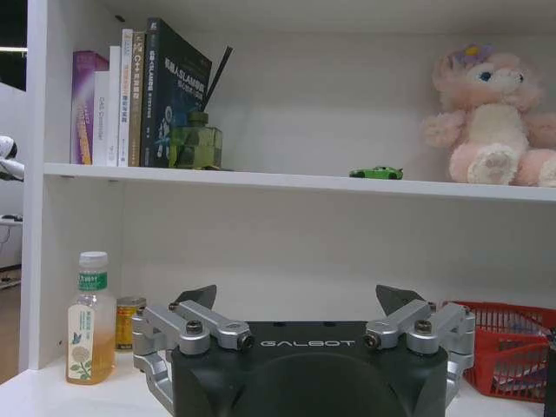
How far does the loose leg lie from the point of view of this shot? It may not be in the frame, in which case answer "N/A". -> N/A
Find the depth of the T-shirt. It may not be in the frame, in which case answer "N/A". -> N/A
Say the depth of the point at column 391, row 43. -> Roughly 712 millimetres.
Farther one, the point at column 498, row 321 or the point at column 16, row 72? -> The point at column 16, row 72, I'd say.
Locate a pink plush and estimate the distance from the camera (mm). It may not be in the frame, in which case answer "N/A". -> column 491, row 117, 582 millimetres
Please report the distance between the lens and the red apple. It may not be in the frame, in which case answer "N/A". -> N/A
